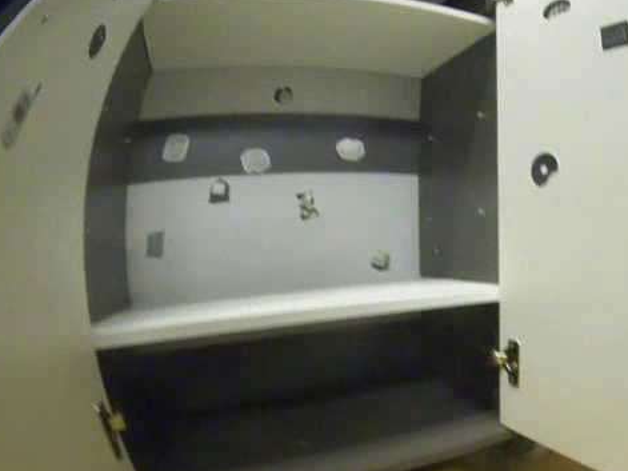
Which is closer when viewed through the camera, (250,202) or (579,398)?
(579,398)

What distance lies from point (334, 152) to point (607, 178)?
1.518 ft

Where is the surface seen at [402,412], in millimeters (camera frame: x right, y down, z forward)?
(108, 271, 522)

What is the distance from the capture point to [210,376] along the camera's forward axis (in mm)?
626

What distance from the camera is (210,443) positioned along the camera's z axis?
19.83 inches

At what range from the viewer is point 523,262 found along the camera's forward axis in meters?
0.414

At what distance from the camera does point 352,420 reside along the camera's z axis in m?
0.518

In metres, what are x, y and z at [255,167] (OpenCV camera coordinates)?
(-0.100, -0.123, 0.678)

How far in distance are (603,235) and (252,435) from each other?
19.58 inches

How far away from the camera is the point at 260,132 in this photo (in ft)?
2.245

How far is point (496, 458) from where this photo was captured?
18.44 inches

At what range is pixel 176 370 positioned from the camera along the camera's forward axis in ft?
2.030

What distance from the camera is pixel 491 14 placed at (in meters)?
0.517

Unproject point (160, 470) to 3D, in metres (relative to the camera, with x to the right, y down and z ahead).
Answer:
(-0.229, 0.300, 0.449)

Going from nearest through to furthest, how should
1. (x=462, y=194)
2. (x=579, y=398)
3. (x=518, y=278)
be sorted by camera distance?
(x=579, y=398), (x=518, y=278), (x=462, y=194)

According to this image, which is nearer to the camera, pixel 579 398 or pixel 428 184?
pixel 579 398

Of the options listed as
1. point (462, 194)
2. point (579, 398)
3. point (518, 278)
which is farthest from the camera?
point (462, 194)

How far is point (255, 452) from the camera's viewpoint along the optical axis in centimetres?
46.0

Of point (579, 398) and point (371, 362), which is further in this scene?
point (371, 362)

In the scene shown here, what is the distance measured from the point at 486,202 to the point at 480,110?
0.152 metres

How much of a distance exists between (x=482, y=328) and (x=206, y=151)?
0.516 meters

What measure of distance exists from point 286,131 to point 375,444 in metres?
0.541

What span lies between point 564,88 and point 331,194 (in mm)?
409
